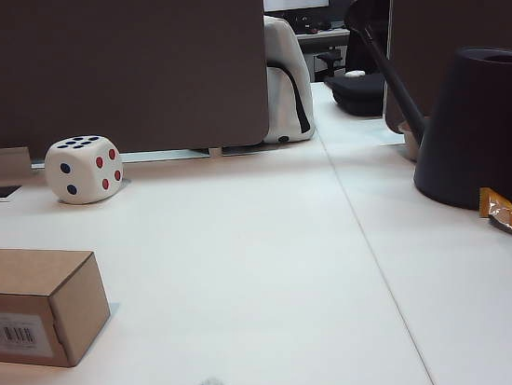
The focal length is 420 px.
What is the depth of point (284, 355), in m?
0.323
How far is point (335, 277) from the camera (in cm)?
41.1
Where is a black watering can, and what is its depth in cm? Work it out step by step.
Pixel: (483, 126)
Edge pixels: (414, 180), (459, 49)
Size in the image = sqrt((459 - 414)^2 + (180 - 49)^2) = 139 px
Real size ≈ 16.9 cm
Depth = focal length * real size / size in the image = 420 * 16.9 / 139 = 51.1 cm
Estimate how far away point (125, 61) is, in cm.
68.0
